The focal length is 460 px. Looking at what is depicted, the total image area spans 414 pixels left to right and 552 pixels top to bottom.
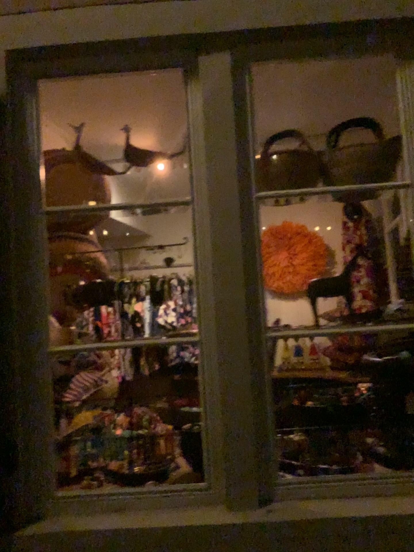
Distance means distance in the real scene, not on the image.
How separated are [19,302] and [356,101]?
6.59 feet

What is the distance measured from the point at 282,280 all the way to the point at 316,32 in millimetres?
3007

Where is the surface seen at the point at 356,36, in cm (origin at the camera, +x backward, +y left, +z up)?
(-154, -50, 78)

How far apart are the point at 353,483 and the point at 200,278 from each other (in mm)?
823

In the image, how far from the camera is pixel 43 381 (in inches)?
61.3

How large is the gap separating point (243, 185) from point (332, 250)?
9.04 ft

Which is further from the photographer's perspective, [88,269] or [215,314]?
[88,269]

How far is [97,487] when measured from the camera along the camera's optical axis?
167cm

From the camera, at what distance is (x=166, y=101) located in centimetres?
252

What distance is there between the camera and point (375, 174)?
158 cm

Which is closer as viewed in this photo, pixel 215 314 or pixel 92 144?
pixel 215 314

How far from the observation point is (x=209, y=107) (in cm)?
155

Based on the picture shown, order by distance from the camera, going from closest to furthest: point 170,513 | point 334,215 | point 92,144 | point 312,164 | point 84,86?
point 170,513 < point 312,164 < point 84,86 < point 92,144 < point 334,215

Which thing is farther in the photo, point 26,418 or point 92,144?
point 92,144

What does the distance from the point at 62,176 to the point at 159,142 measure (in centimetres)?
93

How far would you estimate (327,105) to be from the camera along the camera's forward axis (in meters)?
2.57

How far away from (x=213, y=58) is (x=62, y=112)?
4.08 ft

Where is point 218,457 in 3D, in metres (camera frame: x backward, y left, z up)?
(-1.48, -0.04, -0.60)

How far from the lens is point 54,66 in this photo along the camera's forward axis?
5.22ft

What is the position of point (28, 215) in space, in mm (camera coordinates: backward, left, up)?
(-1553, 596, 182)

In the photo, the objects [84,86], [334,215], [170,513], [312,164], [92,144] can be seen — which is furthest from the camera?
[334,215]

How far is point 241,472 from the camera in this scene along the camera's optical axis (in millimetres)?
1470

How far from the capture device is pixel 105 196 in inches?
106
